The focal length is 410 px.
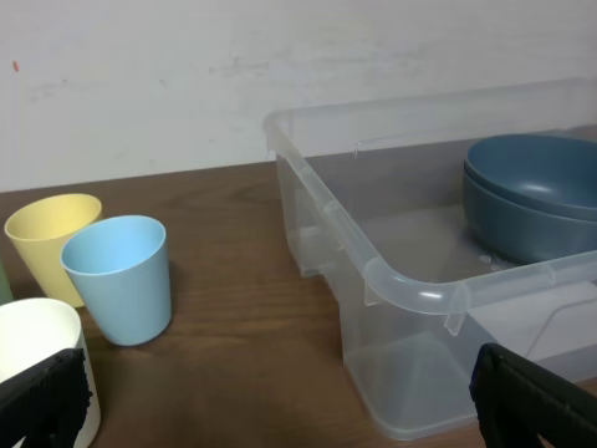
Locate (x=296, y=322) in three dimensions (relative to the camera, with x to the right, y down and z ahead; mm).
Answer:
(-2, 83, 338)

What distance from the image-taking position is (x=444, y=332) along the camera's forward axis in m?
0.19

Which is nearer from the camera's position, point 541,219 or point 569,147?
point 541,219

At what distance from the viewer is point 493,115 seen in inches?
17.27

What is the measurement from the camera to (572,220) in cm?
32.9

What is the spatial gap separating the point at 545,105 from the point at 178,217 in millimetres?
430

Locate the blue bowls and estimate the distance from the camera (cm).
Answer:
[567,187], 43.1 cm

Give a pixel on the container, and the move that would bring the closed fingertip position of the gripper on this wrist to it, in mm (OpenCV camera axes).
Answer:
(417, 293), offset (56, -6, 75)

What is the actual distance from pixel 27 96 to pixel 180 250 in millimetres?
305

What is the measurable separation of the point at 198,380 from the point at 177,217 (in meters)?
0.24

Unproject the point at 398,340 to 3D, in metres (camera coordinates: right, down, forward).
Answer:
(0.048, 0.056, 0.199)

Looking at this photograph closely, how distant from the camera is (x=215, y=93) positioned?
551mm

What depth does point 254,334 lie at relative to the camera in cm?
32.7

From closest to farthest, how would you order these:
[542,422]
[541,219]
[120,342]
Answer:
[542,422] < [120,342] < [541,219]

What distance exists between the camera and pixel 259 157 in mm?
614

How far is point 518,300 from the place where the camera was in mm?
194

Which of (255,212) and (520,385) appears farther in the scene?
(255,212)

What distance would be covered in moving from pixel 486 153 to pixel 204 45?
0.36 m

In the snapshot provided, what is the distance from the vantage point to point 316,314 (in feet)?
1.14
